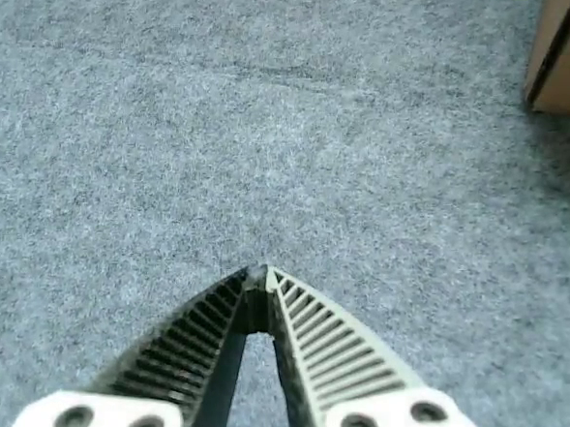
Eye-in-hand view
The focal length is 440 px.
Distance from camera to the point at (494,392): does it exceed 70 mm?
Yep.
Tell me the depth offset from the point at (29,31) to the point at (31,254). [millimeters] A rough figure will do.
-73 mm.
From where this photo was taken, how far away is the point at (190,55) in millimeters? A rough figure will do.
272 mm.
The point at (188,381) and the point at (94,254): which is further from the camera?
The point at (94,254).
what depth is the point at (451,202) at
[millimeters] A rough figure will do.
210 mm.
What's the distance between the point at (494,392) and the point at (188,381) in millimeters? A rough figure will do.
141 mm.
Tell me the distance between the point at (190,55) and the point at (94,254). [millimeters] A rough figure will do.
135 mm.
